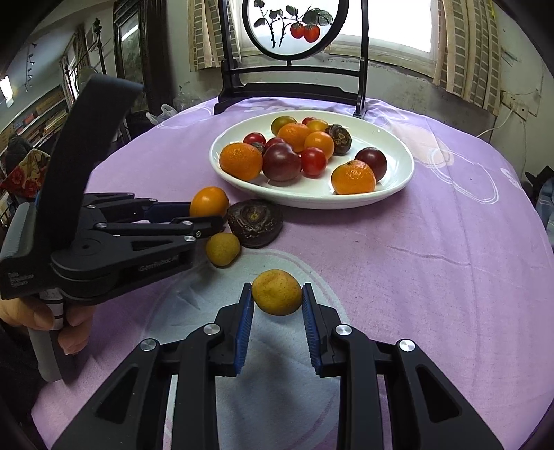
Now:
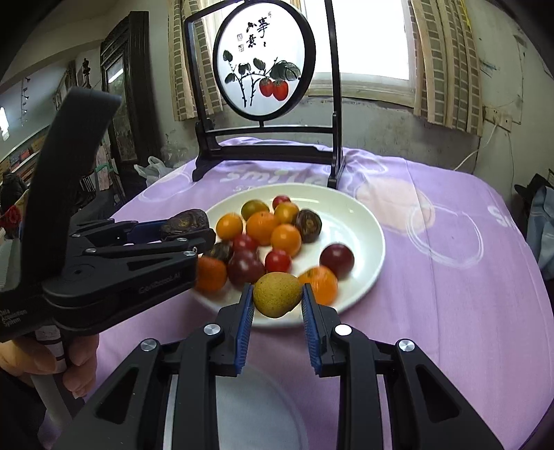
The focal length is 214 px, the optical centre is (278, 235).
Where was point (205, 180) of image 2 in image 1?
[228, 112]
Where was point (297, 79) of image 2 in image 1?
[329, 24]
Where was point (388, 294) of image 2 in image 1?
[418, 205]
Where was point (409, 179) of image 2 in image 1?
[429, 129]
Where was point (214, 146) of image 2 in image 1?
[238, 83]
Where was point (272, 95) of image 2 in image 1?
[302, 37]
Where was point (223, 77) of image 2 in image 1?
[252, 21]
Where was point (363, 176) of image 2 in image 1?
[385, 119]
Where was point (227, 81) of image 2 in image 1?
[256, 25]
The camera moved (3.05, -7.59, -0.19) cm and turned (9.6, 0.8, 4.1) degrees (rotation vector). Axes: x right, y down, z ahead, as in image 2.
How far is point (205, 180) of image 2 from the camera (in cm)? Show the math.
Same point in image 1: (228, 112)
Lens distortion: too large to triangulate
Depth by eye ≈ 48.7 cm
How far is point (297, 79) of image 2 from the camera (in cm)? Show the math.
Same point in image 1: (329, 24)
Lens distortion: too large to triangulate
Depth by eye ≈ 30.4 cm
